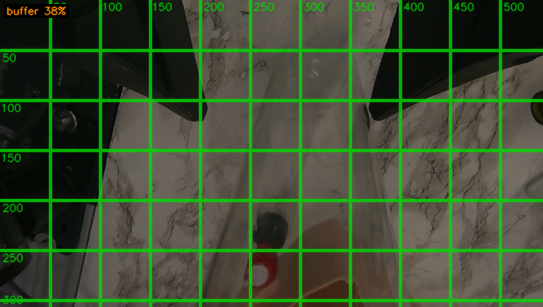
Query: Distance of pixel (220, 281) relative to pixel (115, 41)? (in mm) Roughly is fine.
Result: Approx. 348 millimetres.
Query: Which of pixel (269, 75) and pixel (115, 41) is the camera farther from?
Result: Pixel (269, 75).
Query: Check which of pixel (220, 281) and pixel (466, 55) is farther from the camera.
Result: Pixel (220, 281).
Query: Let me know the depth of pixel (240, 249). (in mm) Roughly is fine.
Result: Approx. 336 millimetres.
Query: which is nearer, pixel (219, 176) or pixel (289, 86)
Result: Pixel (289, 86).
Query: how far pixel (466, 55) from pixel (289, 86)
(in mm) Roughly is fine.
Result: Approx. 205 millimetres.
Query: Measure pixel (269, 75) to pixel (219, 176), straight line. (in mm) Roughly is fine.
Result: Approx. 122 millimetres.
